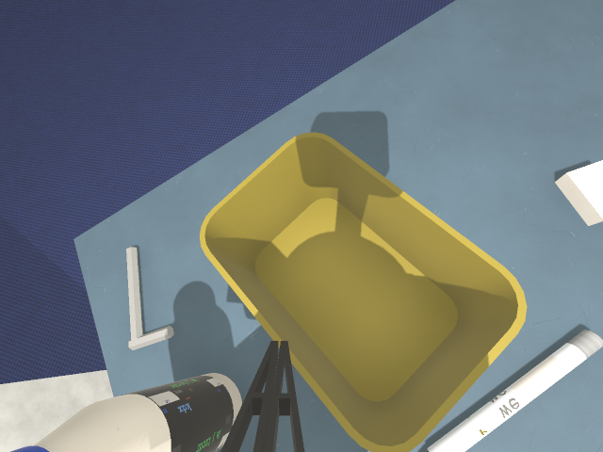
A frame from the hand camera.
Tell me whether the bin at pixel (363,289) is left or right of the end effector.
right
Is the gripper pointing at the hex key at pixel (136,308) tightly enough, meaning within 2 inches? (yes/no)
No.
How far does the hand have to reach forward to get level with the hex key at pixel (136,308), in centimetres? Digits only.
10.4
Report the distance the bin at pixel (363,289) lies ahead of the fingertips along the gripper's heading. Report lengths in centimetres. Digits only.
8.8
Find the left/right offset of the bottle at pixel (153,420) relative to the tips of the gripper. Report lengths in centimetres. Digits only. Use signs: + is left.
5.3
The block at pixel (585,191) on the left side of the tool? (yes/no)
No.
